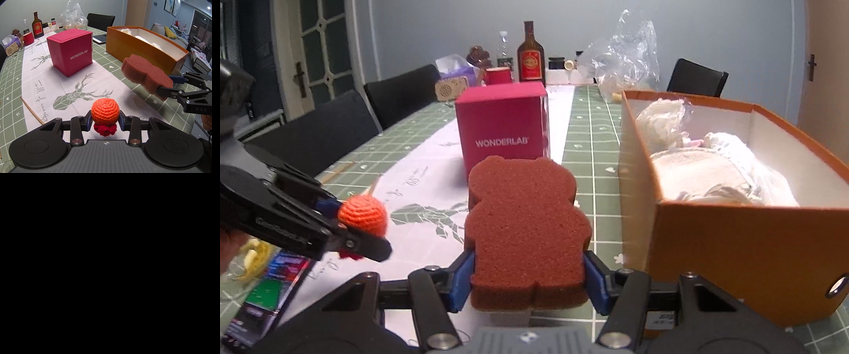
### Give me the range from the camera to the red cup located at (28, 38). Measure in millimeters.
499 millimeters from the camera.

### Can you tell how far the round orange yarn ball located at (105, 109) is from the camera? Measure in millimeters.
The depth is 122 millimeters.

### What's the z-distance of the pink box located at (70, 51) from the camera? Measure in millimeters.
It's roughly 251 millimeters from the lens.

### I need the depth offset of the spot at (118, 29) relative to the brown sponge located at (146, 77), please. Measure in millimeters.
The spot at (118, 29) is farther by 198 millimeters.

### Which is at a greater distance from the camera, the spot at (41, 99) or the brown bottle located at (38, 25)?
The brown bottle located at (38, 25) is further away.

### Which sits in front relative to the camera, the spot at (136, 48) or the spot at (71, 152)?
I'd say the spot at (71, 152).

